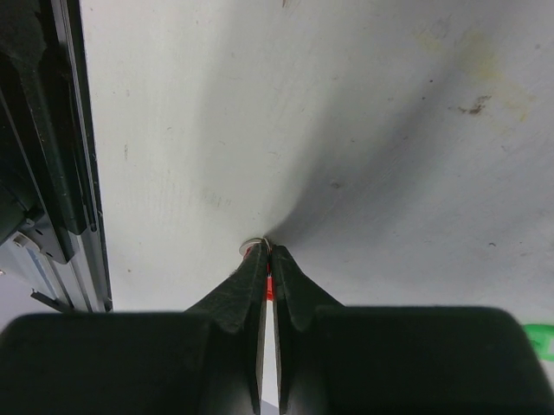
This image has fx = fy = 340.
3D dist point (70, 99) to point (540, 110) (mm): 163
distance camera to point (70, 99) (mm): 143
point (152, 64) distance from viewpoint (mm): 105
